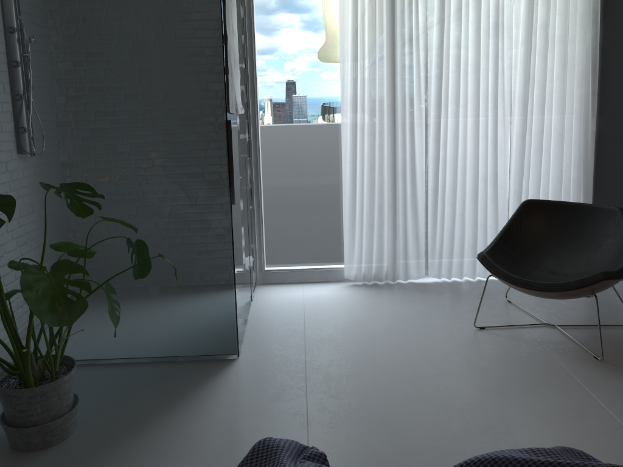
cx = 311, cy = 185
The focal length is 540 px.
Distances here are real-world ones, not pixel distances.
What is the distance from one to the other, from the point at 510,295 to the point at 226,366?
2035mm

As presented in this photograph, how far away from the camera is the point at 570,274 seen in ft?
10.3

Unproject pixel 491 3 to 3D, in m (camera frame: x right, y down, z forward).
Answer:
(1.26, -1.27, 3.76)

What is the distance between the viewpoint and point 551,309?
3433mm

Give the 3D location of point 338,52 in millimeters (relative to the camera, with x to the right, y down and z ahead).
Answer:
(196, -963, 3890)

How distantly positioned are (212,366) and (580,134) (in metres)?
2.98

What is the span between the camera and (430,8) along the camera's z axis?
373cm

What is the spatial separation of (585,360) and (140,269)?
2.27 metres

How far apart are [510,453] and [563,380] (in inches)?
66.9

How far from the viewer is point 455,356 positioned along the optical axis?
9.29 ft

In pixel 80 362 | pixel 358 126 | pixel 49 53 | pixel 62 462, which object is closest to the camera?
pixel 62 462

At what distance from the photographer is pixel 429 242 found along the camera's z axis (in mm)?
3993

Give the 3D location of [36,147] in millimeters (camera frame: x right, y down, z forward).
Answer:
(-1382, -191, 2698)

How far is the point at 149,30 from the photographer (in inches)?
103

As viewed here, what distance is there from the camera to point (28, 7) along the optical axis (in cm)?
260

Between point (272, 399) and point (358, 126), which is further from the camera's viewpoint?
point (358, 126)

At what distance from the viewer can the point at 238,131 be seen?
3.22m

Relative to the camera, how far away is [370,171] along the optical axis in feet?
12.7

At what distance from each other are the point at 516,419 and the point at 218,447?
1236 mm

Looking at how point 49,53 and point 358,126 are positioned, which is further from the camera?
point 358,126

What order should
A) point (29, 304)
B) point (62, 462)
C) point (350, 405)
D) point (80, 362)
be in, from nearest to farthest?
1. point (29, 304)
2. point (62, 462)
3. point (350, 405)
4. point (80, 362)

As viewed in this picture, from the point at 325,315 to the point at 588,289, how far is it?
1.53 metres

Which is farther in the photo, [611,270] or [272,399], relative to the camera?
[611,270]
